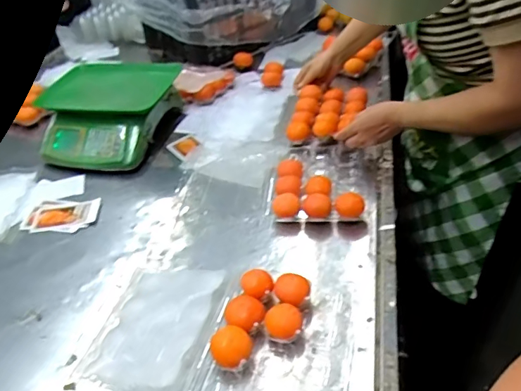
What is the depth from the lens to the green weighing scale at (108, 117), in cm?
103.9
